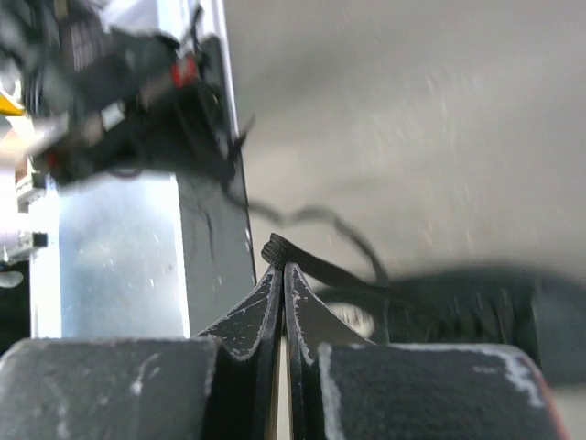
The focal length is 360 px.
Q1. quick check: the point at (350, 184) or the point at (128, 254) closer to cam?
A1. The point at (350, 184)

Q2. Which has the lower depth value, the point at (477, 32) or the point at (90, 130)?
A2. The point at (90, 130)

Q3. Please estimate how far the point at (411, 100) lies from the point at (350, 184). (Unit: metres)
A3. About 0.097 m

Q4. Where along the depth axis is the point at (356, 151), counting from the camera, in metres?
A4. About 0.363 m

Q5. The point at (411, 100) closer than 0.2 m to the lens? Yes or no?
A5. No

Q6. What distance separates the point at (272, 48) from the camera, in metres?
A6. About 0.432 m

